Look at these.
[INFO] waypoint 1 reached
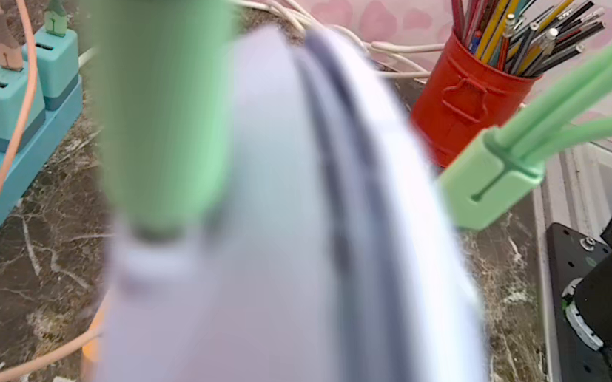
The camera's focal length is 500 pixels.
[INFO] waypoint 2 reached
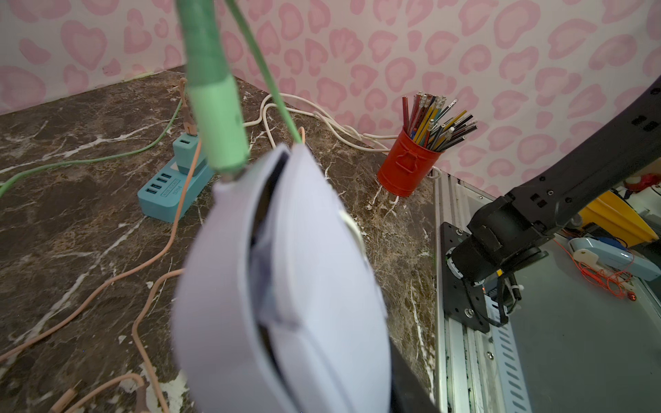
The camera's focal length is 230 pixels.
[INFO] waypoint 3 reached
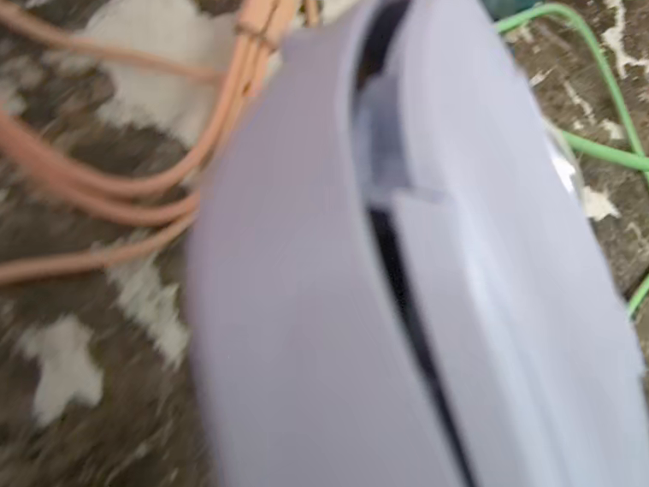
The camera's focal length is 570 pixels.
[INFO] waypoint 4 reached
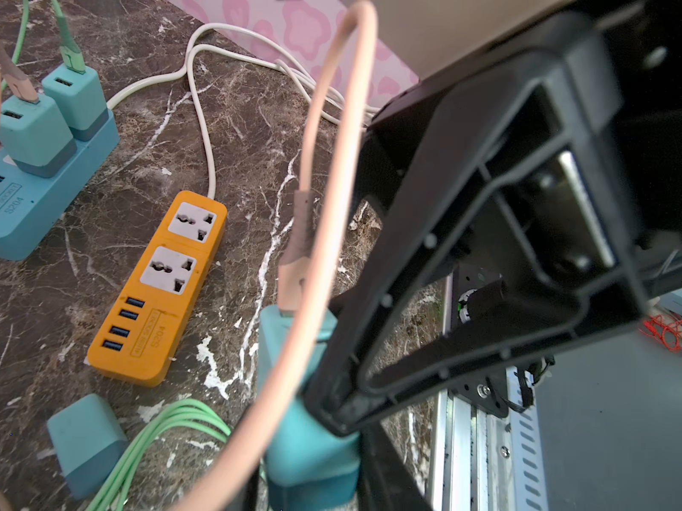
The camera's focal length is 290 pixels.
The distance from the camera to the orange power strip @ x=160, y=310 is 20.6 cm.
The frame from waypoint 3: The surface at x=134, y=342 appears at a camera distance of 18.3 cm.
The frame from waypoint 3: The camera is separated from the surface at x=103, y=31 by 19.4 cm.
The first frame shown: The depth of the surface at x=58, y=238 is 34.3 cm.
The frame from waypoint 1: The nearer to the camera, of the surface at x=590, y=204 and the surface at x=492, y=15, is the surface at x=492, y=15.
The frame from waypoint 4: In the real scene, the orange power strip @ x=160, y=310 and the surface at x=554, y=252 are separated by 23.5 cm, point to point.
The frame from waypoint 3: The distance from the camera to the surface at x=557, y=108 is 22.8 cm.
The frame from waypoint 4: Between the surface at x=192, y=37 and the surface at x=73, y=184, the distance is 30.8 cm.
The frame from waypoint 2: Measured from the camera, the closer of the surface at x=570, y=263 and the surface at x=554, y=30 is the surface at x=554, y=30.
